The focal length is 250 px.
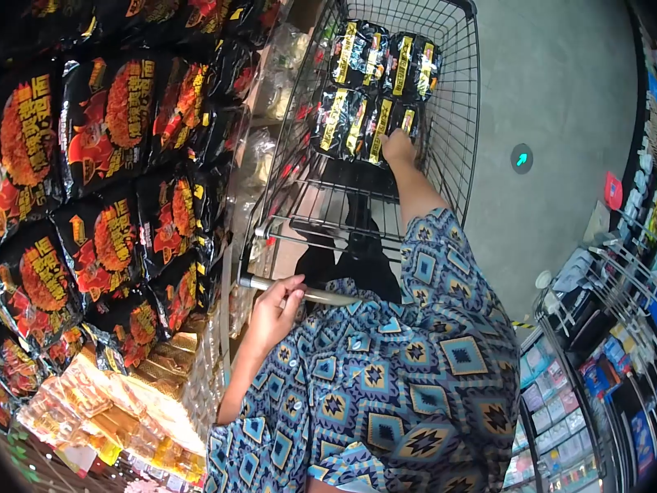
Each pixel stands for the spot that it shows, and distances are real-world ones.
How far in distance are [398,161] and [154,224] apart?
1.616ft

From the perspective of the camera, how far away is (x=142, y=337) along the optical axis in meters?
0.395

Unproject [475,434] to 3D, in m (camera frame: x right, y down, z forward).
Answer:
(0.117, 0.150, 0.133)

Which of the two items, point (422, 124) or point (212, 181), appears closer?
point (212, 181)

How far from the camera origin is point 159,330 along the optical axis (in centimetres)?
46.3

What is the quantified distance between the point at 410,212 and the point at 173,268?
1.565ft

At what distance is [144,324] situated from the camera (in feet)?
1.297

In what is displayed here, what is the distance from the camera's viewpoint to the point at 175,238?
41.0 centimetres

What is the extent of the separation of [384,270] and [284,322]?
0.268m

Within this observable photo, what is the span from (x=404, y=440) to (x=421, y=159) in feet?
2.720

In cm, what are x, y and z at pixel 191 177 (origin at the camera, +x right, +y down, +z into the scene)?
(-26.5, -13.4, 42.6)

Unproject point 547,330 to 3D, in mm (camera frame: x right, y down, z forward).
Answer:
(1762, 681, 1365)

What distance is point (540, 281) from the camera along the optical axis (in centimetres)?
134.4

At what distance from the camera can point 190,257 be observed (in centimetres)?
49.5

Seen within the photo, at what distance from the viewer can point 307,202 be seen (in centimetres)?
133.5

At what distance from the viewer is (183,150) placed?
0.378 metres

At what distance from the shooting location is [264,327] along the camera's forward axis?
1.286ft

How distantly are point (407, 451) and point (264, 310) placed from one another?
309 millimetres

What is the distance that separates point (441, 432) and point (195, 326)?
24.60 inches
